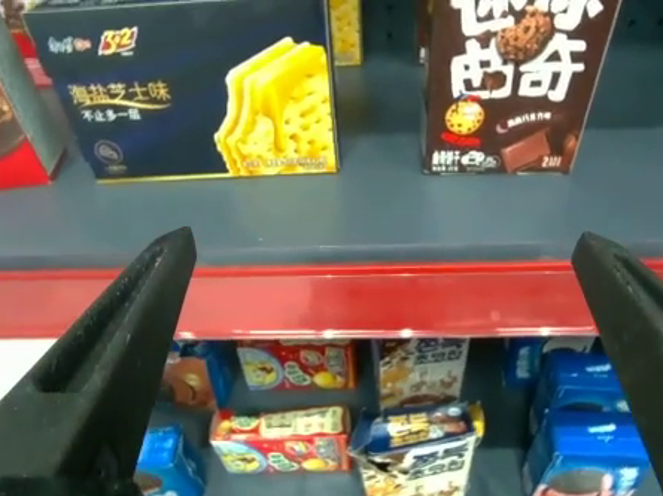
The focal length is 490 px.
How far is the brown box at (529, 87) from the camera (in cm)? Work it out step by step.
Real span ≈ 8.9 cm
Opposite edges: (428, 87), (593, 87)
Span in the image = 593 - 428 = 165 px
Distance from the camera = focal length * real span / span in the image = 490 * 8.9 / 165 = 26.4 cm
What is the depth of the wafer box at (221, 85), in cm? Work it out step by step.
Real span ≈ 15.9 cm
Opposite edges: (57, 92), (331, 81)
Span in the image = sqrt((331 - 57)^2 + (92 - 81)^2) = 274 px
Distance from the camera = focal length * real span / span in the image = 490 * 15.9 / 274 = 28.4 cm
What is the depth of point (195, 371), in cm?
58.9
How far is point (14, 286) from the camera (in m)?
0.267
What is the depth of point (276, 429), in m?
0.548
